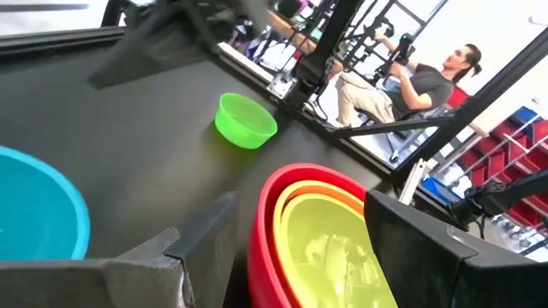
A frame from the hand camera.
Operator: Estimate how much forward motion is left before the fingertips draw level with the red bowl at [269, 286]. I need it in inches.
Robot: 2.4 inches
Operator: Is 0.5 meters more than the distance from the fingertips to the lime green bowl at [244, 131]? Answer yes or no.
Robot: Yes
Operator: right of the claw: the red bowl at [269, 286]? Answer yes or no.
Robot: No
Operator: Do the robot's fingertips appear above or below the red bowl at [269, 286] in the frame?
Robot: Above
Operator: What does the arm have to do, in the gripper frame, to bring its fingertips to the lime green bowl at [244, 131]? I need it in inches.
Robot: 2.6 inches to the left, then 2.6 inches down, then 14.5 inches forward
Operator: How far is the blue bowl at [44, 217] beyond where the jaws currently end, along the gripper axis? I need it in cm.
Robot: 8.8 centimeters
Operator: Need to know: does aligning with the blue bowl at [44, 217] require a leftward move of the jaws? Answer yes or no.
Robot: Yes
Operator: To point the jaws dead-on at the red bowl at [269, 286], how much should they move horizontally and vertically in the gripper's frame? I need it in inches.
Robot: 0.6 inches to the left, then 4.1 inches down
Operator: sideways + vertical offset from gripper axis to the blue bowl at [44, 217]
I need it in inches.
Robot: 7.5 inches to the left, then 2.5 inches down
